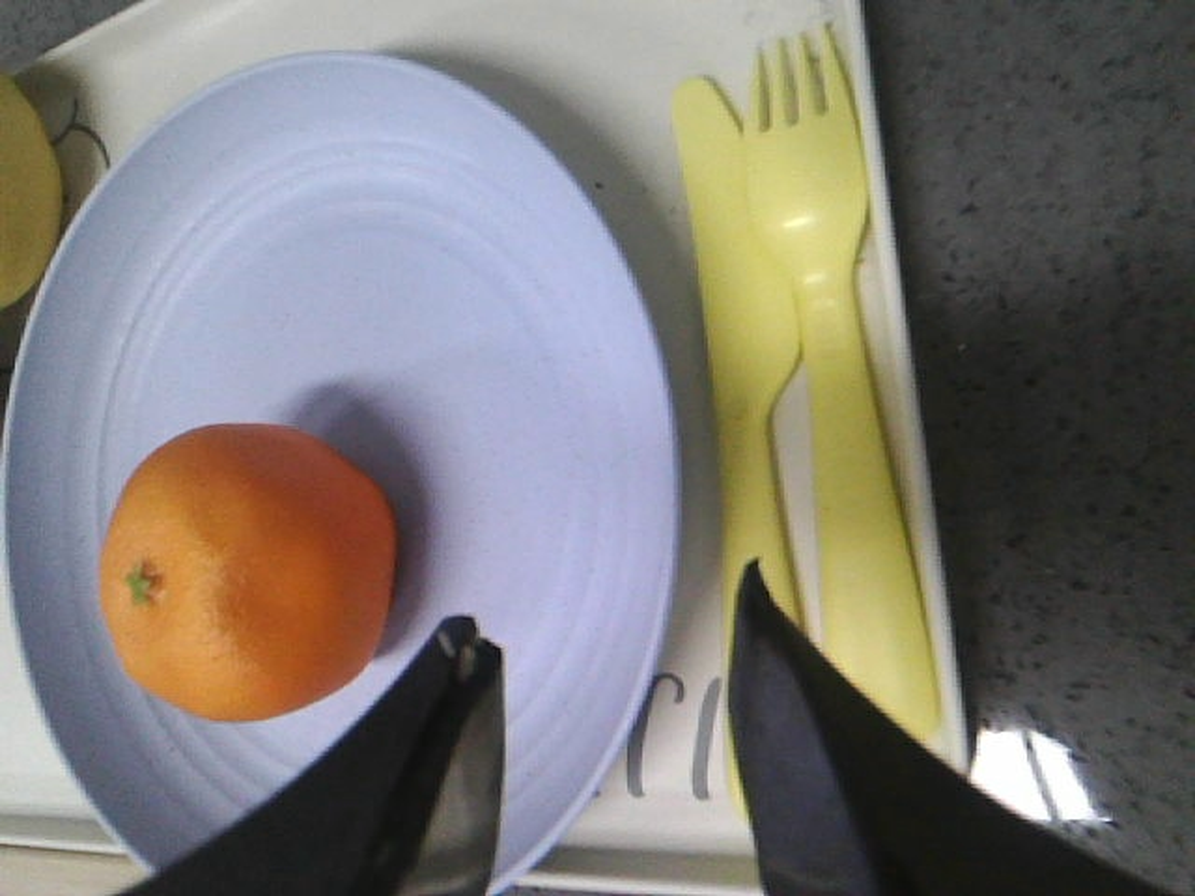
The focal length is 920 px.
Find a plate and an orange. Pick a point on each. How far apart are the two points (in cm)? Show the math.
Plate: at (338, 251), depth: about 26.6 cm
Orange: at (251, 546), depth: about 20.1 cm
Offset across the image: about 7.7 cm
Depth offset = 26.6 - 20.1 = 6.5 cm
Distance = sqrt(offset across the image^2 + depth offset^2) = sqrt(7.7^2 + 6.5^2) = 10.1 cm
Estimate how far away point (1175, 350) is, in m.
0.176
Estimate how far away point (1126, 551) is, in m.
0.179
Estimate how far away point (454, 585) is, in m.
0.247
